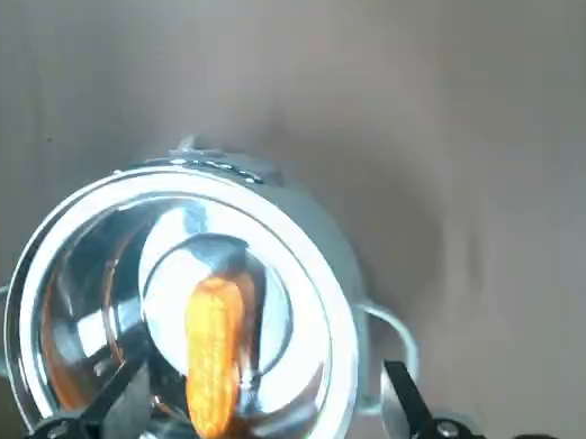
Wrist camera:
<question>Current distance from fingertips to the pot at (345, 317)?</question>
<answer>About 103 mm.</answer>
